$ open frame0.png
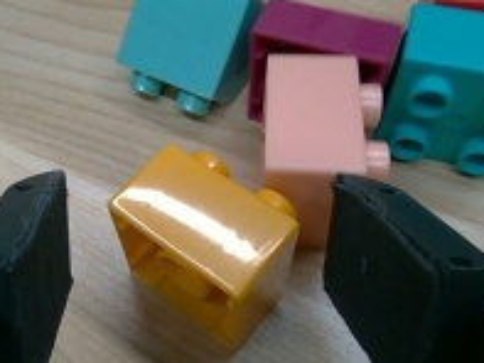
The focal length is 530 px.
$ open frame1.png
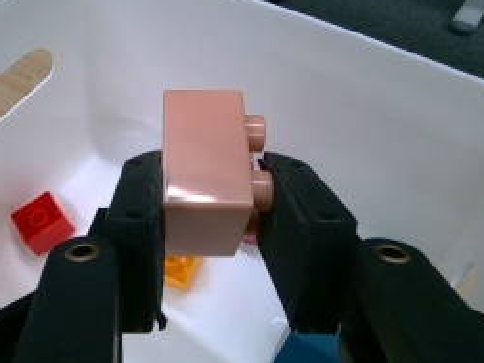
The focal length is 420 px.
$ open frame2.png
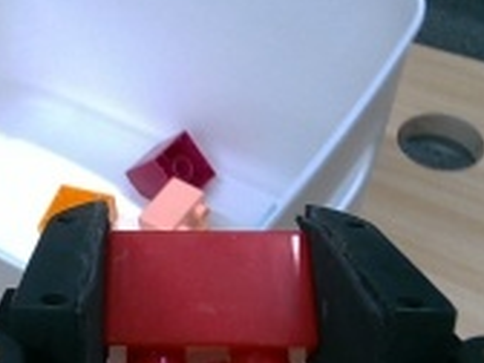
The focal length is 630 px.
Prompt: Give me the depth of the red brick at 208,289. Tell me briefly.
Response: That's 9.8 cm.

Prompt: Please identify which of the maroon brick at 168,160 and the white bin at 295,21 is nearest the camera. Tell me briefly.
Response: The white bin, it seems.

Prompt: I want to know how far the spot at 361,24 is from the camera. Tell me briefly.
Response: Maybe 26.8 cm.

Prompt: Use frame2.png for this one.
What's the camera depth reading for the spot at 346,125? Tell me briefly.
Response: Roughly 18.7 cm.

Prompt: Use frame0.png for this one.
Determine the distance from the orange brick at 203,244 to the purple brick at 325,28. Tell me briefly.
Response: About 6.2 cm.

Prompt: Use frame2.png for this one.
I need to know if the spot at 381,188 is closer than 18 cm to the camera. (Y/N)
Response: N

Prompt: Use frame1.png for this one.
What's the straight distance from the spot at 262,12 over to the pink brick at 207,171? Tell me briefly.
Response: It's about 13.6 cm.

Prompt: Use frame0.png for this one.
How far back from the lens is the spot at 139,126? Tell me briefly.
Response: Approximately 15.1 cm.

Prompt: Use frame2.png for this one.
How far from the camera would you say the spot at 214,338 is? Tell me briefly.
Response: Around 9.4 cm.

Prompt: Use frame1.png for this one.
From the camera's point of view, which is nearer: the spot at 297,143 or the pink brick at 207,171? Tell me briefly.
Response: That's the pink brick at 207,171.

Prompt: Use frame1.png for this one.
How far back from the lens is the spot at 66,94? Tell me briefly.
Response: Looks like 27.5 cm.

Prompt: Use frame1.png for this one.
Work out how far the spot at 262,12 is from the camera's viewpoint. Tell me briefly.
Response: It's roughly 20.2 cm from the lens.

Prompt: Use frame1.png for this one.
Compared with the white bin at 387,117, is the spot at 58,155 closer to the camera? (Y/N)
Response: N

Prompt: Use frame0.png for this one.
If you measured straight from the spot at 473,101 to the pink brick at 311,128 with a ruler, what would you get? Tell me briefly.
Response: It comes to 4.0 cm.

